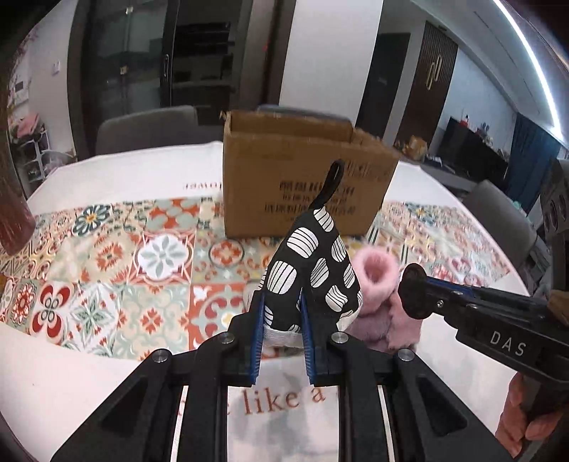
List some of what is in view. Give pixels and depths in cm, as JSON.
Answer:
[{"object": "patterned tablecloth", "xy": [106, 269], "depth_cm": 23.3}, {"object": "black-and-white spotted cloth", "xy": [310, 270], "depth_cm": 12.6}]

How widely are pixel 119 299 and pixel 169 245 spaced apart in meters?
0.109

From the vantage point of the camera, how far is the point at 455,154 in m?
2.384

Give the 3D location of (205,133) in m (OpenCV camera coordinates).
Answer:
(-1.089, -1.534, 2.684)

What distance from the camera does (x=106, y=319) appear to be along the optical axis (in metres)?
0.187

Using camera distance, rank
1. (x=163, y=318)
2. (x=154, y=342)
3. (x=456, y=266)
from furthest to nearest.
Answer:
(x=456, y=266) > (x=163, y=318) > (x=154, y=342)

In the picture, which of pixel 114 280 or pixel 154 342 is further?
pixel 114 280

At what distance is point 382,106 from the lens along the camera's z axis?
250.1 centimetres

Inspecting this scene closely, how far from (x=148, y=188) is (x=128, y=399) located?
1.458 feet

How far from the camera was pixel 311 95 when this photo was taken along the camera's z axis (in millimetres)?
1210

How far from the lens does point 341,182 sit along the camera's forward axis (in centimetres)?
27.0

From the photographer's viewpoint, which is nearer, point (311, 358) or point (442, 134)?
point (311, 358)

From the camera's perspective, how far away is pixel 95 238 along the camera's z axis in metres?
0.268

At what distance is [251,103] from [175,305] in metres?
1.590

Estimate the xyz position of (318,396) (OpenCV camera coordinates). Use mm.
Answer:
(36, 153, 175)

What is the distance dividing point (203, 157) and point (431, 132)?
313.1 centimetres

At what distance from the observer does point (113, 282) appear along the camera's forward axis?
0.223 m

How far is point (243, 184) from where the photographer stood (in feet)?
0.821
